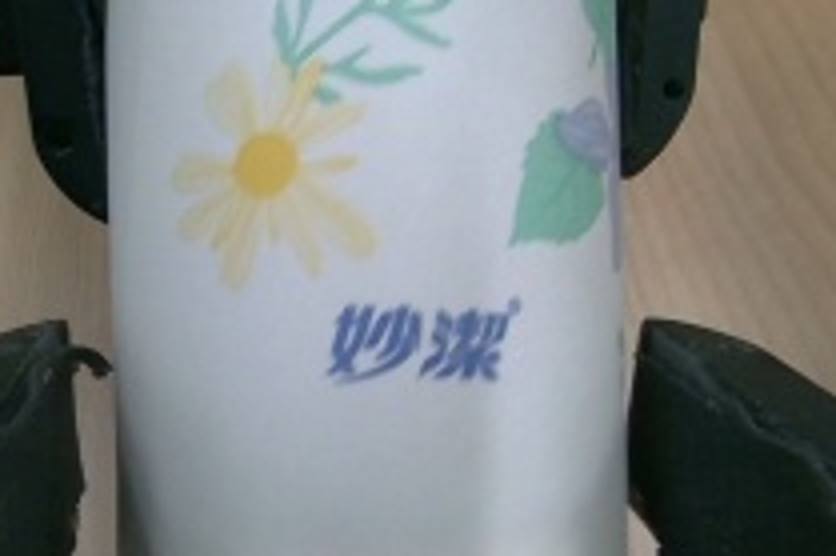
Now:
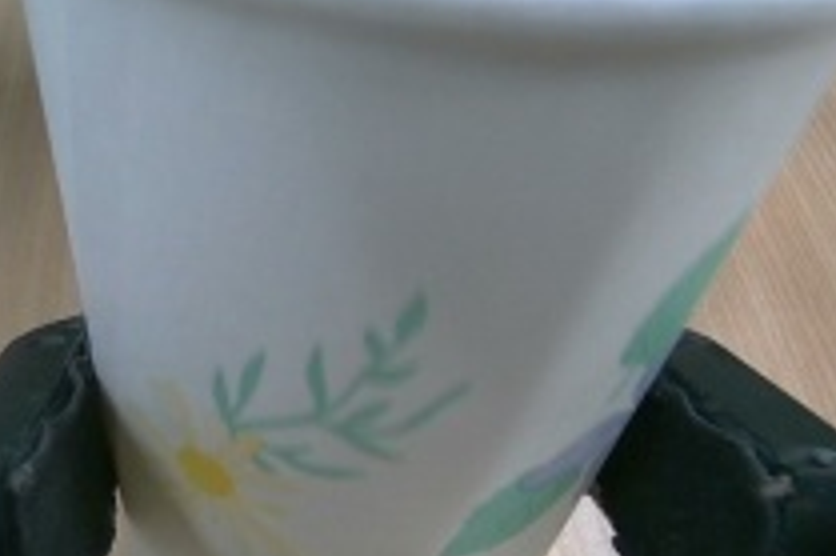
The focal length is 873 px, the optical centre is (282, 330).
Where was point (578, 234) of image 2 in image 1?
out of view
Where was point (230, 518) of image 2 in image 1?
moved
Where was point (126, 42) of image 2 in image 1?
out of view
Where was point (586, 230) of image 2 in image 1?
out of view
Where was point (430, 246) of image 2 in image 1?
out of view
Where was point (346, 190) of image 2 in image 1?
out of view
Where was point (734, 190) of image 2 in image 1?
out of view
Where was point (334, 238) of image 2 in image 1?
out of view
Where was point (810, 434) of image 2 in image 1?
on the gripper
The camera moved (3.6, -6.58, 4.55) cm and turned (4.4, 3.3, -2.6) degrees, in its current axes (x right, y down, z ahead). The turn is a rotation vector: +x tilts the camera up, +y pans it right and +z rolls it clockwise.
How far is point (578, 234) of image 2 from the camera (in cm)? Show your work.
Same point in image 1: out of view, so can't triangulate
Depth ~ 5.1 cm
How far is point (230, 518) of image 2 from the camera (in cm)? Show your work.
Same point in image 1: it moved, so can't triangulate
Depth ~ 7.6 cm
